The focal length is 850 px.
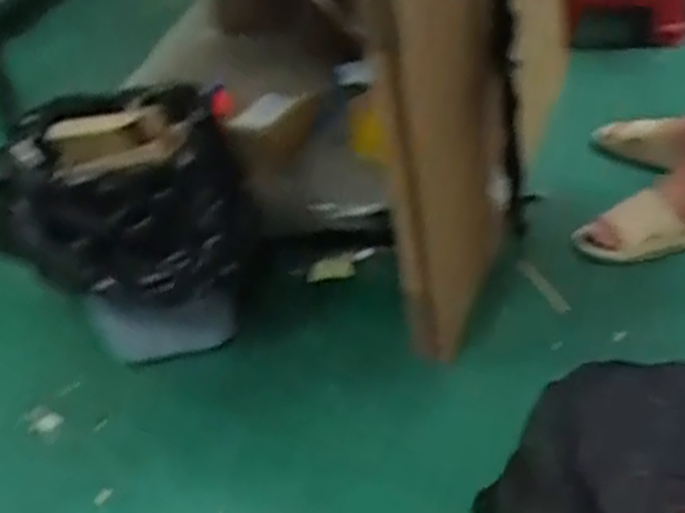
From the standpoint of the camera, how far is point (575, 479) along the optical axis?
35.91 inches

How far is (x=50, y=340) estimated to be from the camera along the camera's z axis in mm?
1452

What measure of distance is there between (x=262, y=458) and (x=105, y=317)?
1.211ft

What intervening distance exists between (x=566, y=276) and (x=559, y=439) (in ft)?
2.301

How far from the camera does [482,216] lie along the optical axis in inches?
61.54

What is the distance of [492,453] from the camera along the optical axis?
128.9cm

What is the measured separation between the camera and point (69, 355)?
1468 millimetres

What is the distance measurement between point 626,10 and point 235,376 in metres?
1.330

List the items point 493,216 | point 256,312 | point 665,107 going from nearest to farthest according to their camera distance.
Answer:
point 256,312, point 493,216, point 665,107

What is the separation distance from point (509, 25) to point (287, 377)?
2.570ft

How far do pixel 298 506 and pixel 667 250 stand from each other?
76.2cm

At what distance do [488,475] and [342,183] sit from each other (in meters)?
0.657

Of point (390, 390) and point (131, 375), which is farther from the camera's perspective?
point (131, 375)

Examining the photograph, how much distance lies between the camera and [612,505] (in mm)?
911

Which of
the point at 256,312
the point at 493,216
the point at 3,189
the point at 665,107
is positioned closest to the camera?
the point at 3,189

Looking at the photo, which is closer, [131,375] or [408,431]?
[408,431]

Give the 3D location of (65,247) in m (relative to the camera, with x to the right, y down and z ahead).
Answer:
(-0.412, -0.013, 1.266)

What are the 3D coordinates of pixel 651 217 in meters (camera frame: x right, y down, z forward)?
(0.523, -0.066, 1.447)

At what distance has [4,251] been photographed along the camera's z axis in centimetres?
128.9

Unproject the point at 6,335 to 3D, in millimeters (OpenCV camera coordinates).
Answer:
(-573, 135, 1454)

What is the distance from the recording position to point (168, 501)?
3.961 ft

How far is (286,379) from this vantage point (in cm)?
145.2
